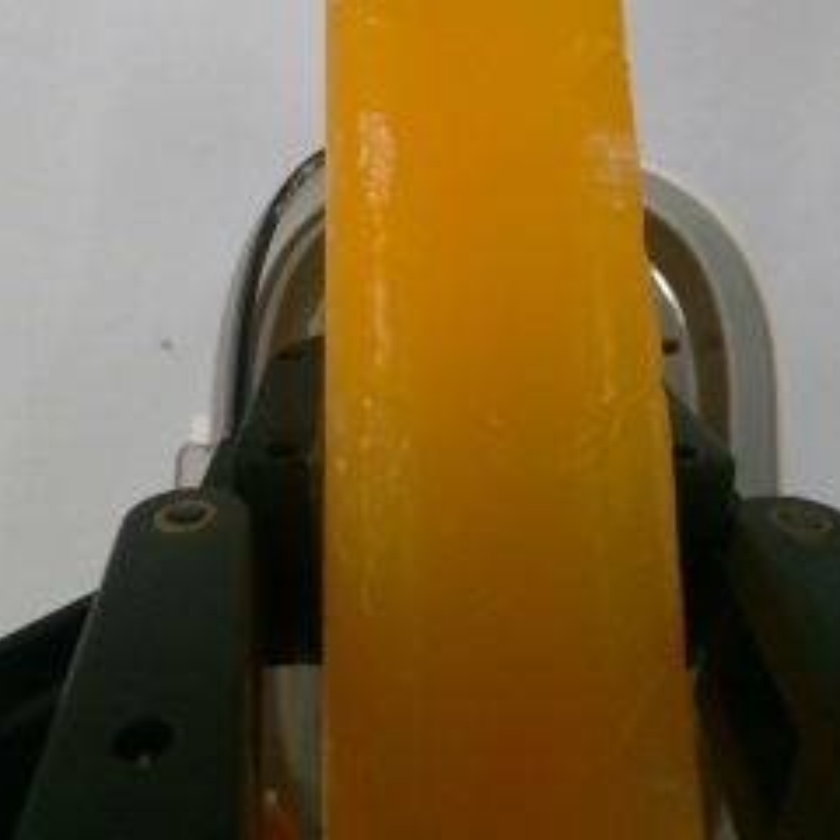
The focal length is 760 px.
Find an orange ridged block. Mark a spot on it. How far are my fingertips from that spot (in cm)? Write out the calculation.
Where the fingertips would meet: pixel (432, 387), depth: about 10.8 cm
Orange ridged block: pixel (509, 719), depth: about 6.9 cm
Forward = object depth - fingertip depth = 6.9 - 10.8 = -3.9 cm
Right of the fingertips: about 0.5 cm
Down from the fingertips: about 3.2 cm
Straight-line distance = sqrt(forward^2 + right^2 + down^2) = sqrt((-3.9)^2 + 0.5^2 + 3.2^2) = 5.1 cm
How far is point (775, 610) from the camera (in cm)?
6.7
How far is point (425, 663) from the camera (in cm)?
7.0
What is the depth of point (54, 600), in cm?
16.3
